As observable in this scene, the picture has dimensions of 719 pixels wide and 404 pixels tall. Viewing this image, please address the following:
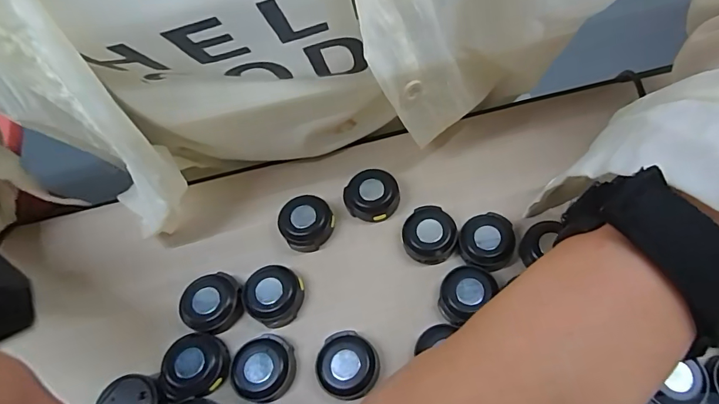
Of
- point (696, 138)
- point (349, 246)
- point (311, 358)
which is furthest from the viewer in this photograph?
point (349, 246)

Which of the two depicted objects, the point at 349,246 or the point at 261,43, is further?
the point at 349,246

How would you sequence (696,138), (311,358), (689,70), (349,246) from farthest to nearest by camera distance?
(349,246) → (311,358) → (689,70) → (696,138)

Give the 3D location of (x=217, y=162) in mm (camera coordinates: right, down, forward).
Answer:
(-87, -24, 293)

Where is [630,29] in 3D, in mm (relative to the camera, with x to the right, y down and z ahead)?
(230, -146, 355)

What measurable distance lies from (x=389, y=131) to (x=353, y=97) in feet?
0.094

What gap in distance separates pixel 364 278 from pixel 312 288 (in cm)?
2.8

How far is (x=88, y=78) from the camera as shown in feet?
0.585

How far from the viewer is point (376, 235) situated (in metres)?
0.246

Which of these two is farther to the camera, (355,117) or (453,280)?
(355,117)

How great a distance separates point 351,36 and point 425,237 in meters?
0.104

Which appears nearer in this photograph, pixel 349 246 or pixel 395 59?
pixel 395 59

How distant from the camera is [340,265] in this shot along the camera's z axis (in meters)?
0.243

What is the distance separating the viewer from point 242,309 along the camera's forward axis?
0.236 metres

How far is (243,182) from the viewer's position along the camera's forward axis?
0.274 meters

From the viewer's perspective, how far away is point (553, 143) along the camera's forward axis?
24.7cm

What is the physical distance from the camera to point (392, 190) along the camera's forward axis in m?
0.248

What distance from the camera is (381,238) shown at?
9.64 inches

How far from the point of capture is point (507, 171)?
248mm

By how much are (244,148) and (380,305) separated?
0.133 metres

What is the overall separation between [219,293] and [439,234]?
11.7 cm

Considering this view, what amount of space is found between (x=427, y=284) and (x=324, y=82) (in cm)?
11.9

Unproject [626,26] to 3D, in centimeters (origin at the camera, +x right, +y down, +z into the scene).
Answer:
(22.9, -15.0, 35.9)
